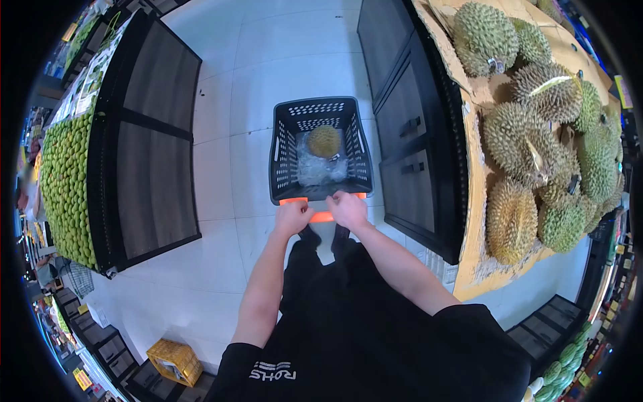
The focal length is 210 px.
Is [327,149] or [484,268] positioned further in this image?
[327,149]

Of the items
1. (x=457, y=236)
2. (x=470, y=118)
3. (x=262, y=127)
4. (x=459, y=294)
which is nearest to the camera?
(x=470, y=118)

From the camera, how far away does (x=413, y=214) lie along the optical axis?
2.754 feet

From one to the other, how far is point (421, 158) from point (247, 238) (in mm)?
1178

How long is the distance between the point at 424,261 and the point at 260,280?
4.246ft

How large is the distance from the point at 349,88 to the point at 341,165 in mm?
559

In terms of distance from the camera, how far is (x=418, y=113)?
66.1 cm

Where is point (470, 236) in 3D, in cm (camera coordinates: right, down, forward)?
(32.9, 7.4, 39.9)

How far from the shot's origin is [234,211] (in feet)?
4.285

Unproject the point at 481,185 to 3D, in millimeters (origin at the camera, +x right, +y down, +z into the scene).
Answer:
(363, -46, 397)

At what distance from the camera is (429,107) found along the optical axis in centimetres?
56.6

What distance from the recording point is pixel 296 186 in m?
1.148

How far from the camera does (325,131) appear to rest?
1.065 metres

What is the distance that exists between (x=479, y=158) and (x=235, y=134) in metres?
1.396

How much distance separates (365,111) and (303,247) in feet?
3.101

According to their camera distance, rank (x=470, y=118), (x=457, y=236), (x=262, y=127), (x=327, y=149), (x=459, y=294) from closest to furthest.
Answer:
(x=470, y=118)
(x=459, y=294)
(x=457, y=236)
(x=327, y=149)
(x=262, y=127)

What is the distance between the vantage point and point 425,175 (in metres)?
0.678

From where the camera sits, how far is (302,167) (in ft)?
3.946

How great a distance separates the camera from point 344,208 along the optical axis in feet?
1.606

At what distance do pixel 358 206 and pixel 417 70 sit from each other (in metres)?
0.541

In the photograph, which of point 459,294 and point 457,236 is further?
point 457,236

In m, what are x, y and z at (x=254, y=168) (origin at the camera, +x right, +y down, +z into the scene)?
(-0.515, -0.243, 1.312)
